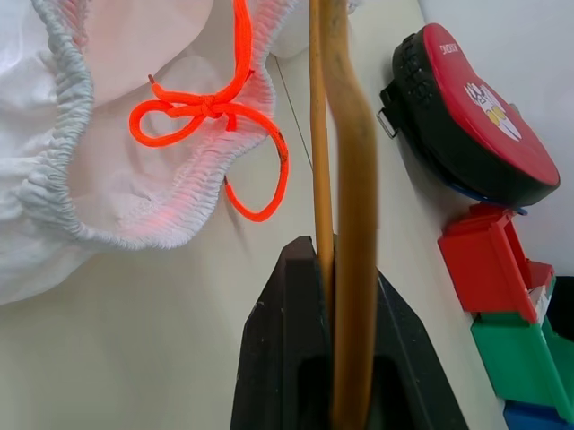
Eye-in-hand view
Operator: camera to the spot at 301,148 distance pls
In inches, please. Reply in plain English.
Robot: The distance between the lens and the spot at 301,148 is 12.0 inches.
Operator: Where along the depth axis is the spot at 478,104, counting from the camera in inches? Reply in plain English.
Robot: In camera coordinates, the spot at 478,104 has a depth of 15.0 inches.
Operator: How far from the camera would you say the spot at 417,336 is in inches? Reply in plain English.
Robot: The depth of the spot at 417,336 is 2.5 inches.
